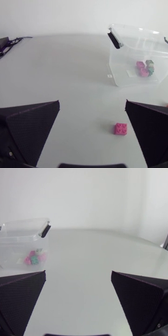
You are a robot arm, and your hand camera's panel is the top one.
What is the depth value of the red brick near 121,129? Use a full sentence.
The red brick near 121,129 lies at roughly 25.8 centimeters from the camera.
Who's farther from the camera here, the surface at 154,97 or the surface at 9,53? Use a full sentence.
Measured from the camera, the farther of the surface at 154,97 and the surface at 9,53 is the surface at 9,53.
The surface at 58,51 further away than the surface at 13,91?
Yes.
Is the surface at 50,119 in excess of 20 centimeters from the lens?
No.
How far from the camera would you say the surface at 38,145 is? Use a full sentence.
The surface at 38,145 has a depth from the camera of 7.2 centimeters.
